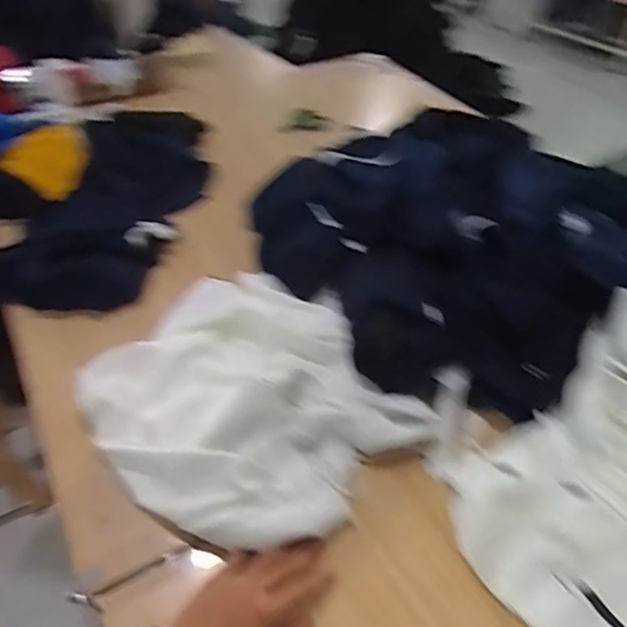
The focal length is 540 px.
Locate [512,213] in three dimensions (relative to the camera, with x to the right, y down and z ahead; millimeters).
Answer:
(266, -134, 724)

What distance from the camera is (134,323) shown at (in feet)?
3.026

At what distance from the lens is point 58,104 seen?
137.3 centimetres

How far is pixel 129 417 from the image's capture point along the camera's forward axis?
0.700 metres

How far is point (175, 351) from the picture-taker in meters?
0.755

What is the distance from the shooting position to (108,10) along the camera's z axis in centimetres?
161.5

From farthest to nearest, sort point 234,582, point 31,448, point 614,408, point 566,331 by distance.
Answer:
point 31,448 → point 566,331 → point 614,408 → point 234,582

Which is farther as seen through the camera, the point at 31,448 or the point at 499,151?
the point at 31,448

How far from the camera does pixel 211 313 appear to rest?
2.723ft

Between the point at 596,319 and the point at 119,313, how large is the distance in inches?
28.62

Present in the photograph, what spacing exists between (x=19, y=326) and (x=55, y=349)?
2.58 inches

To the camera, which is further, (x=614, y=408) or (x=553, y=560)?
(x=614, y=408)

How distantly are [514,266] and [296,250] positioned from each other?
0.357 meters

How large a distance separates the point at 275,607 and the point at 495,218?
0.533 metres

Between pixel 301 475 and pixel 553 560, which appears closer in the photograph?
pixel 553 560

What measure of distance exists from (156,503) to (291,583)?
188mm

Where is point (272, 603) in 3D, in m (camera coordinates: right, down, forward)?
(-0.040, 0.283, 0.528)

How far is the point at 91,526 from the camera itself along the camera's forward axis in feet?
2.096

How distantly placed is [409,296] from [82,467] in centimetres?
48.5

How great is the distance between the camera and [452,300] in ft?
2.449

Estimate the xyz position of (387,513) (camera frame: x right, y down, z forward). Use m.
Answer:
(0.088, 0.238, 0.643)

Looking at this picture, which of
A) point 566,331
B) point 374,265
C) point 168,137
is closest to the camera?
point 566,331

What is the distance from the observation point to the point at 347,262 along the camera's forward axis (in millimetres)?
878
